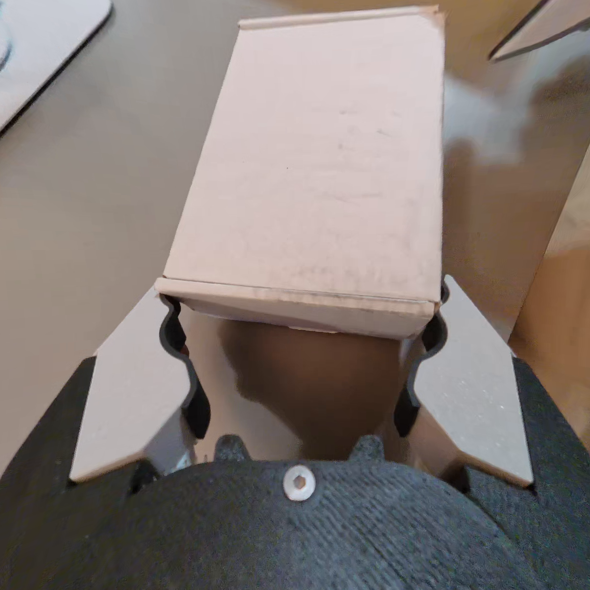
Depth of the point at 449,20 from the viewer? Answer in cm. No need to be exact.
21
Depth reading at the point at 479,236? Answer in cm. No need to be exact.
16
Next: depth of the point at 503,170 minus depth of the point at 299,127. Answer in cm. No need to be exact.
5
Which sits further from the lens, the closed tan mailer box seen at 313,158 or the grey table seen at 86,203?
grey table
